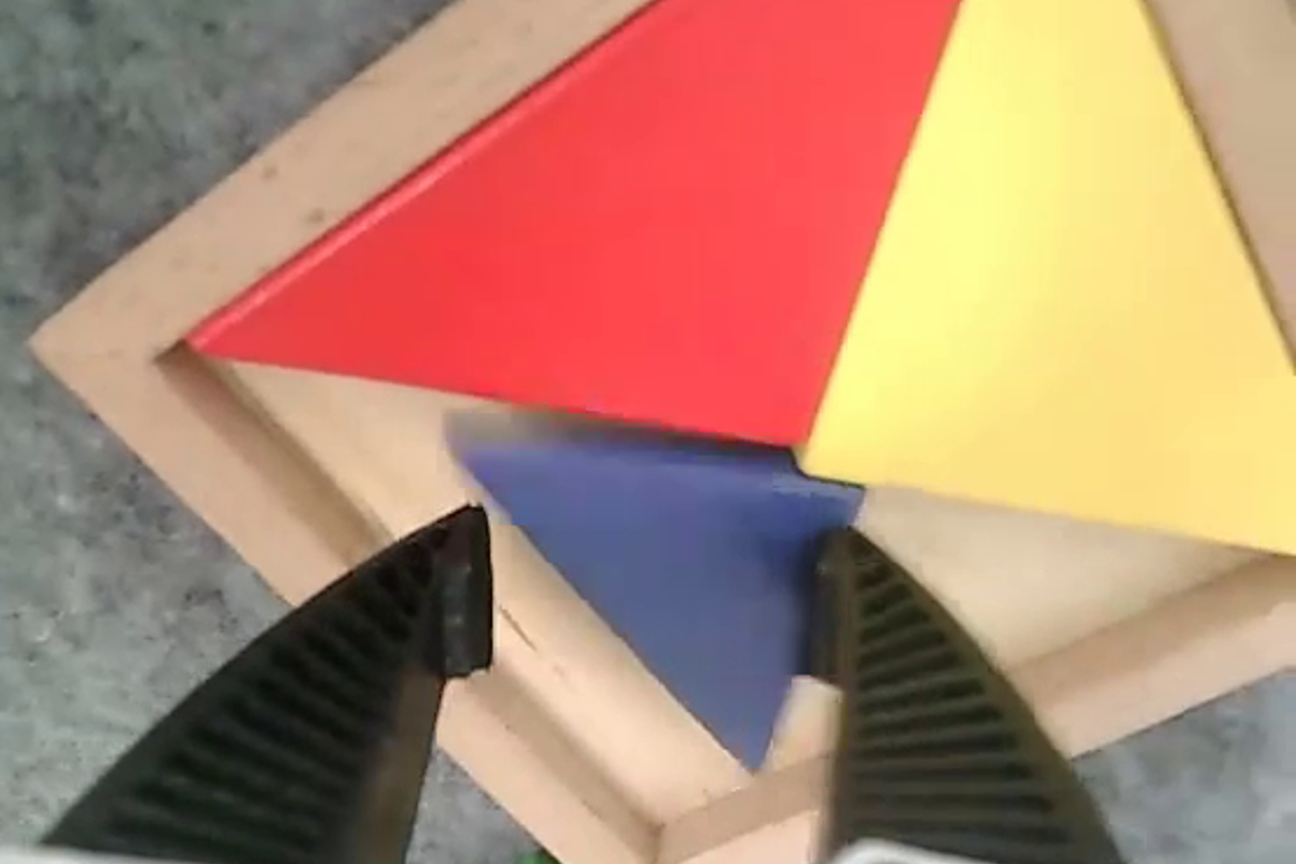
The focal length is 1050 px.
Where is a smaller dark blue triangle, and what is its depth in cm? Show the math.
Position in the image: (685, 540)
Opposite edges: (594, 609), (756, 447)
Apparent span = √((756 − 594)² + (609 − 447)²) = 229 px
Real span ≈ 3.0 cm
Depth = focal length × real span ÷ apparent span = 1050 × 3.0 ÷ 229 = 13.8 cm
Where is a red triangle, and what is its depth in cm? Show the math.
Position in the image: (638, 246)
Opposite edges: (586, 52), (823, 385)
Apparent span = √((823 − 586)² + (385 − 52)²) = 409 px
Real span ≈ 4.5 cm
Depth = focal length × real span ÷ apparent span = 1050 × 4.5 ÷ 409 = 11.6 cm
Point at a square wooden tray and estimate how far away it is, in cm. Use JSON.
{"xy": [1122, 626], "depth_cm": 13.9}
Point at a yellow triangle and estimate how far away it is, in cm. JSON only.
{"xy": [1065, 351], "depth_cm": 11.6}
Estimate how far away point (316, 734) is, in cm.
8.9
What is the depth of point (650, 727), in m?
0.149
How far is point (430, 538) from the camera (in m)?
0.116
